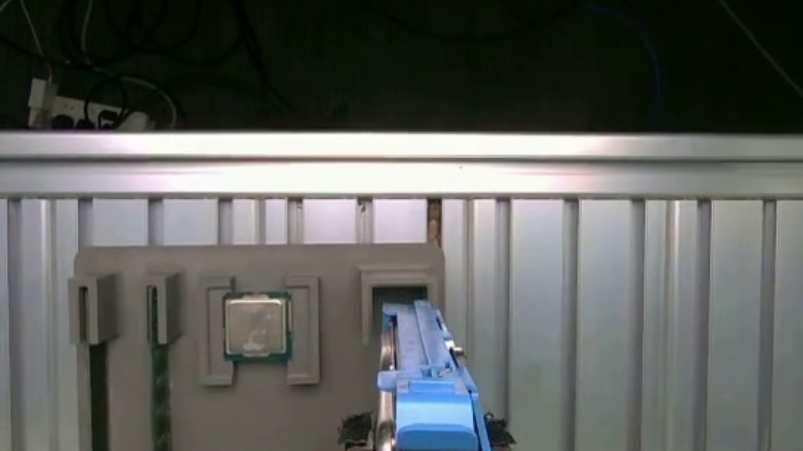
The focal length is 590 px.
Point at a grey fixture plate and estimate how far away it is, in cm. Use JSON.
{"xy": [333, 274], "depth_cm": 32.5}
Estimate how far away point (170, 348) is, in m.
0.322
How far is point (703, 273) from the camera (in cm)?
34.0
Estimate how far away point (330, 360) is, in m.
0.325
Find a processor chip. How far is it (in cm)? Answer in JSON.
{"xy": [255, 329], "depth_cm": 31.2}
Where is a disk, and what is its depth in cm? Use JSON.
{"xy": [425, 369], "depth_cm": 16.1}
